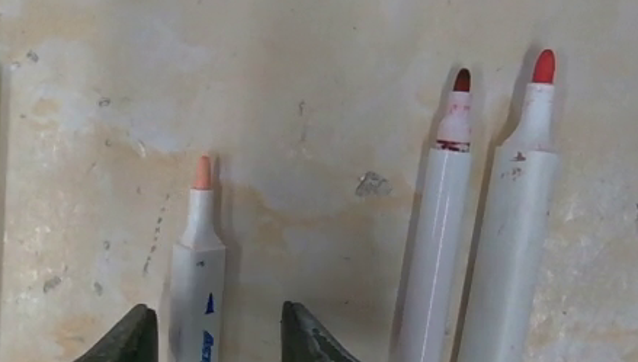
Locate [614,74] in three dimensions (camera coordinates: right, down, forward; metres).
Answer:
(0.060, -0.021, 0.140)

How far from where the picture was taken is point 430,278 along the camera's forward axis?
140mm

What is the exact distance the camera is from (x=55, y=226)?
154 millimetres

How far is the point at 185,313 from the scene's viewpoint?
0.475 feet

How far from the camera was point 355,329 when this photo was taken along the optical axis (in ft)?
0.488

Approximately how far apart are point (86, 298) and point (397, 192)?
8.3 cm

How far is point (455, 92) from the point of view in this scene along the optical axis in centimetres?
13.7

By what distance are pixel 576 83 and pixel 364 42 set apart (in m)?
0.045

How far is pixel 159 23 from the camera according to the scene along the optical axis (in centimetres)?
14.8

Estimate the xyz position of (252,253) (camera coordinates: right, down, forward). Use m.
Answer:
(-0.016, 0.018, 0.150)

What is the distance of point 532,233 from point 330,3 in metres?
0.066

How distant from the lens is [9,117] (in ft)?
0.504

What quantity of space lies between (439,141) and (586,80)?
0.107 ft

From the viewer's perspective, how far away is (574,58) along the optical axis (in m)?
0.141

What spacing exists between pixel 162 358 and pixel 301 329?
4.8 centimetres

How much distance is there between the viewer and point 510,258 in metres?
0.136

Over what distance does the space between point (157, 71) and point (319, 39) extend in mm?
39

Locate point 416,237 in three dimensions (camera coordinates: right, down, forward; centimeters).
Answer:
(2.1, 1.3, 14.3)
